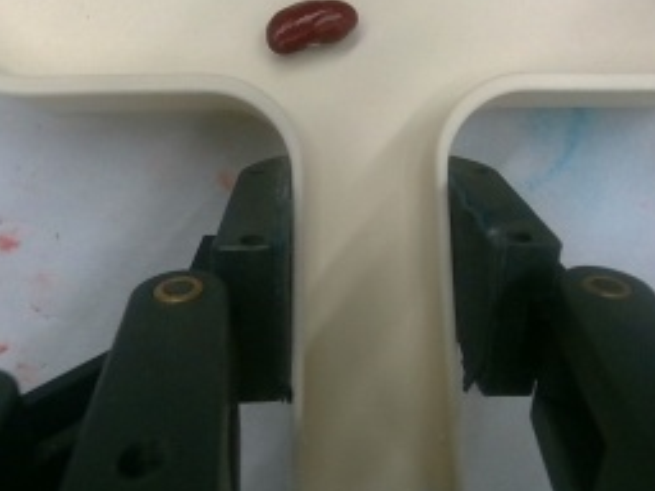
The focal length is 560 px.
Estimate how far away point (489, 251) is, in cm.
6.9
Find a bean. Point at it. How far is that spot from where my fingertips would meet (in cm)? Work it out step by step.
Where the fingertips would meet: pixel (360, 216), depth ≈ 10.8 cm
Bean: pixel (318, 21), depth ≈ 9.9 cm
Ahead = object depth − fingertip depth = 9.9 − 10.8 = -0.9 cm
Right of the fingertips ≈ -0.8 cm
Down from the fingertips ≈ -3.5 cm
Straight-line distance = √(ahead² + right² + down²) = √((-0.9)² + (-0.8)² + (-3.5)²) = 3.7 cm
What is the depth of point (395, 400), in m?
0.097
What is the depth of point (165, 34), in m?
0.104
